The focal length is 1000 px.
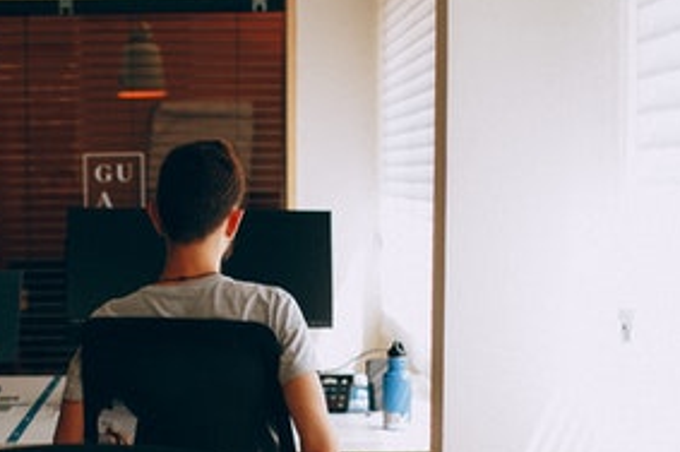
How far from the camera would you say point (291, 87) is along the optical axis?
4.00 m

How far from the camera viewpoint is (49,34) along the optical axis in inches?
156

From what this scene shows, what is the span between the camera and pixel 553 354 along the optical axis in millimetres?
1942

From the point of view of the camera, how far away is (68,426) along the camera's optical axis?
2.12 m

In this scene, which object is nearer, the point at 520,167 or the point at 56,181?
the point at 520,167

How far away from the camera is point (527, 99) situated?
1.93 m

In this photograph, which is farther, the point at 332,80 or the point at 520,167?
the point at 332,80

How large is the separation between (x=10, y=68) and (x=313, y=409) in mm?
2424

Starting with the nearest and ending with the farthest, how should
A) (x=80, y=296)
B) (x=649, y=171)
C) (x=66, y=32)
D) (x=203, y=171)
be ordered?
(x=649, y=171), (x=203, y=171), (x=80, y=296), (x=66, y=32)

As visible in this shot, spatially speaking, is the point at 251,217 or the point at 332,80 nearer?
the point at 251,217

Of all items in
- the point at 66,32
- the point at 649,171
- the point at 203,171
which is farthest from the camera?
the point at 66,32

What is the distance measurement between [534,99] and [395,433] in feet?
4.50

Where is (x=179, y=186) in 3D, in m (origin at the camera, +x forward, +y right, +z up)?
(2.27, -0.37, 0.09)

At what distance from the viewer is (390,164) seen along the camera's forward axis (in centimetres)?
379

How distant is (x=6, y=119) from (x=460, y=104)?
2619mm

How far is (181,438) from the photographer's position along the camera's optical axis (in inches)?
79.9

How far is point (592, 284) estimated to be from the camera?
1946 mm

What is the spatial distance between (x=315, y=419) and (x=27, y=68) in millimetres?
2403

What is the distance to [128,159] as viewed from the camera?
158 inches

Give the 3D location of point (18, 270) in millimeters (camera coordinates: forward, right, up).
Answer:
(3714, -1234, -168)

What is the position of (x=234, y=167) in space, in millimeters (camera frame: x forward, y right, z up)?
(2360, -251, 138)

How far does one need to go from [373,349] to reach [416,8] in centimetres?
135

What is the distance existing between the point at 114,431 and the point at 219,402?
226mm
